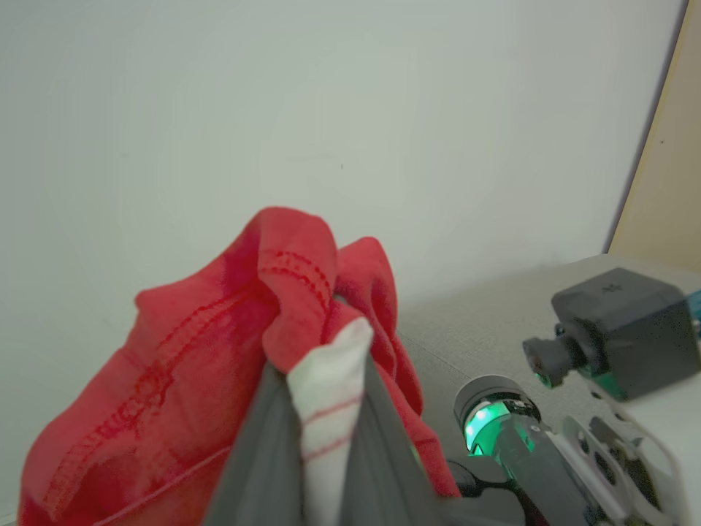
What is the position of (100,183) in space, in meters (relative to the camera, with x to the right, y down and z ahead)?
(-0.325, -0.105, 0.430)

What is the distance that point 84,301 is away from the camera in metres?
0.453

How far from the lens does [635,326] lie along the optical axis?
109 mm

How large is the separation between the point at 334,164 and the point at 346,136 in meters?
0.052

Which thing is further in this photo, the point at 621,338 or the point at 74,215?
the point at 74,215

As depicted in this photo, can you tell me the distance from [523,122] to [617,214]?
913 millimetres

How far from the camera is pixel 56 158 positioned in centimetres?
39.3

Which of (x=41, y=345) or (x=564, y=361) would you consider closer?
(x=564, y=361)

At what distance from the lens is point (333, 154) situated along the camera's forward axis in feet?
2.093

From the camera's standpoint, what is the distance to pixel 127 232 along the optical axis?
46.7cm

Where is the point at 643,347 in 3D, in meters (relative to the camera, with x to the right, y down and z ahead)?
(0.086, 0.025, 0.111)

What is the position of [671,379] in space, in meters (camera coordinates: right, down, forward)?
(0.097, 0.035, 0.113)

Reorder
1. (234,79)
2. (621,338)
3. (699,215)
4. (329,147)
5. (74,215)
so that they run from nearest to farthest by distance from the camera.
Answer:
(621,338), (74,215), (234,79), (329,147), (699,215)

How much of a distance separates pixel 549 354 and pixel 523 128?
97.8cm

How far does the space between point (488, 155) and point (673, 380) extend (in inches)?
34.57

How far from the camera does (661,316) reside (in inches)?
4.25

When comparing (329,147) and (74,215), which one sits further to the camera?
(329,147)

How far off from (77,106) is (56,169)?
0.266 feet

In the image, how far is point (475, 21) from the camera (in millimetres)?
745

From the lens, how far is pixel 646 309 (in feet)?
0.357

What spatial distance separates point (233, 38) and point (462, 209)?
2.086 feet

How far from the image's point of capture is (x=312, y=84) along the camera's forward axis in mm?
576

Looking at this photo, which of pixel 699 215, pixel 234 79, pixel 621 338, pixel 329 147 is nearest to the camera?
pixel 621 338
